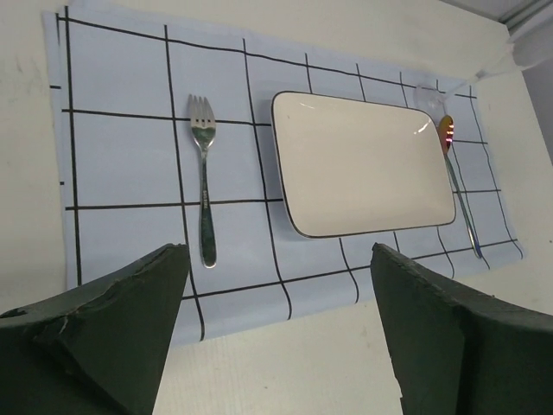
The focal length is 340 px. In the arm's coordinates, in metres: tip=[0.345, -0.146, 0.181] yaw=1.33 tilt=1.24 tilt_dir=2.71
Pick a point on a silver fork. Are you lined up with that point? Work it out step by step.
Silver fork: pixel (202, 118)
Spot straight below the gripper: (188, 284)
Offset right in the picture ≈ -0.003 m
Offset up in the picture ≈ 0.152 m
Picture right, in the arm's axes = (cos(yaw), sin(yaw)) = (cos(1.33), sin(1.33)) = (0.238, 0.971)
Picture up, in the arm's axes = (-sin(yaw), cos(yaw)) = (-0.971, 0.238)
Move = offset right × picture right + offset up × picture up = -0.003 × (0.238, 0.971) + 0.152 × (-0.971, 0.238) = (-0.148, 0.033) m
New position = tip + move = (0.345, -0.146) + (-0.148, 0.033) = (0.197, -0.113) m
Distance to move = √((-0.148)² + 0.033²) = 0.152 m
Lined up (within 0.02 m)? 0.152 ≥ 0.02, so no
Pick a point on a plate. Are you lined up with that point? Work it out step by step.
Plate: pixel (361, 164)
Spot straight below the gripper: (188, 284)
Offset right in the picture ≈ 0.186 m
Offset up in the picture ≈ 0.145 m
Picture right, in the arm's axes = (cos(yaw), sin(yaw)) = (cos(1.33), sin(1.33)) = (0.238, 0.971)
Picture up, in the arm's axes = (-sin(yaw), cos(yaw)) = (-0.971, 0.238)
Move = offset right × picture right + offset up × picture up = 0.186 × (0.238, 0.971) + 0.145 × (-0.971, 0.238) = (-0.097, 0.215) m
New position = tip + move = (0.345, -0.146) + (-0.097, 0.215) = (0.248, 0.069) m
Distance to move = √((-0.097)² + 0.215²) = 0.236 m
Lined up (within 0.02 m)? 0.236 ≥ 0.02, so no
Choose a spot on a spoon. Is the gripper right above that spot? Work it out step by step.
Spoon: pixel (446, 123)
Spot straight below the gripper: (188, 284)
Offset right in the picture ≈ 0.336 m
Offset up in the picture ≈ 0.240 m
Picture right, in the arm's axes = (cos(yaw), sin(yaw)) = (cos(1.33), sin(1.33)) = (0.238, 0.971)
Picture up, in the arm's axes = (-sin(yaw), cos(yaw)) = (-0.971, 0.238)
Move = offset right × picture right + offset up × picture up = 0.336 × (0.238, 0.971) + 0.240 × (-0.971, 0.238) = (-0.153, 0.383) m
New position = tip + move = (0.345, -0.146) + (-0.153, 0.383) = (0.192, 0.237) m
Distance to move = √((-0.153)² + 0.383²) = 0.412 m
Lined up (within 0.02 m)? 0.412 ≥ 0.02, so no
